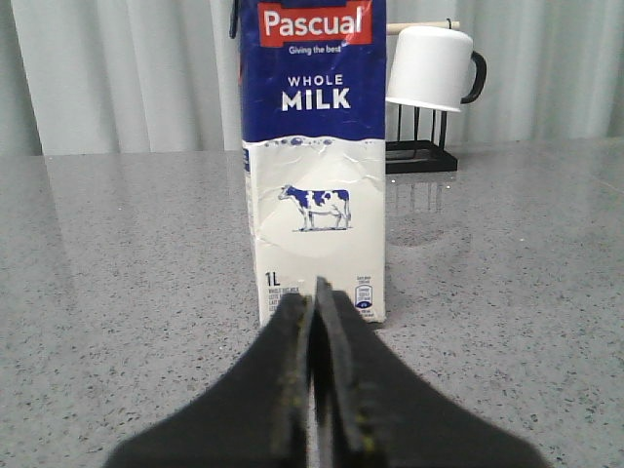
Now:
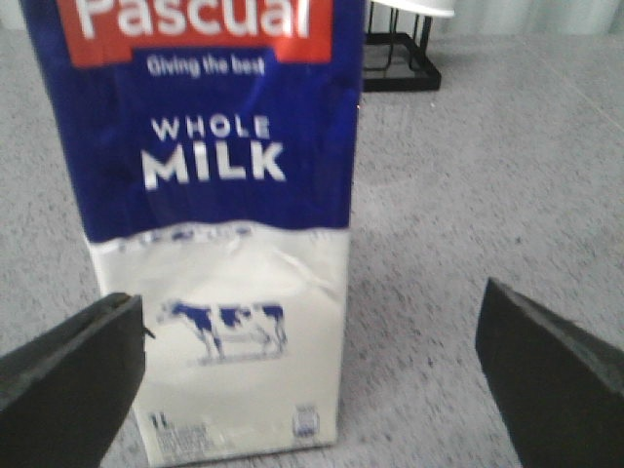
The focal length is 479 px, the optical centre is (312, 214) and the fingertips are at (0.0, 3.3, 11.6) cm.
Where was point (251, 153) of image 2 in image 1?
[333, 94]
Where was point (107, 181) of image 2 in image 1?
[265, 105]
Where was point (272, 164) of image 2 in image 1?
[343, 99]
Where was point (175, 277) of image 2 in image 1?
[291, 167]
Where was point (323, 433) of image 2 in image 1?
[375, 306]
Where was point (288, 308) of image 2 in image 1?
[351, 193]
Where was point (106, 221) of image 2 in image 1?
[261, 129]
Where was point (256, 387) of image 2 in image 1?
[333, 252]
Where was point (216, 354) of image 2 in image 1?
[310, 225]
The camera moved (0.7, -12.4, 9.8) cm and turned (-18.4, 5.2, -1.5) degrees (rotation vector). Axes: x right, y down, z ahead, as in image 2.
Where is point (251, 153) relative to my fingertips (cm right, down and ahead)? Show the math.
Same point in image 1: (333, 94)
Lens distortion: small
With the camera's turn undone = (333, 94) rotated by (18.4, -5.2, 1.5) degrees = (295, -91)
Parallax in y = -91 - 153 = -244 px
Pixels from centre = -91 - 214 = -305 px
Depth = (focal length * move down - pixels from centre * move ahead) / parallax = (479 * (-12.4) - (-305) * 9.8) / (-244) = (-5939.6 - (-2989)) / (-244) = -2950.6 / (-244) = 12.1 cm
Right of the camera = (x - centre x) * depth / focal length = (251 - 312) * 12.1 / 479 = -1.5 cm
Down from the camera = (y - centre y) * depth / focal length = (153 - 214) * 12.1 / 479 = -1.5 cm
Offset = (right, down, depth) - fingertips = (-1.5, -1.5, 12.1) - (0.0, 3.3, 11.6) = (-1.5, -4.8, 0.5) cm
If I closed now, would that point be between the fingertips? no
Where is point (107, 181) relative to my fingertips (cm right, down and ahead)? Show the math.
Same point in image 1: (265, 105)
Lens distortion: small
With the camera's turn undone = (265, 105) rotated by (18.4, -5.2, 1.5) degrees = (216, -82)
Parallax in y = -82 - 181 = -263 px
Pixels from centre = -82 - 214 = -296 px
Depth = (focal length * move down - pixels from centre * move ahead) / parallax = (479 * (-12.4) - (-296) * 9.8) / (-263) = (-5939.6 - (-2900.8)) / (-263) = -3038.8 / (-263) = 11.6 cm
Right of the camera = (x - centre x) * depth / focal length = (107 - 312) * 11.6 / 479 = -5.0 cm
Down from the camera = (y - centre y) * depth / focal length = (181 - 214) * 11.6 / 479 = -0.8 cm
Offset = (right, down, depth) - fingertips = (-5.0, -0.8, 11.6) - (0.0, 3.3, 11.6) = (-5.0, -4.1, 0.0) cm
If I closed now, would that point be between the fingertips? no
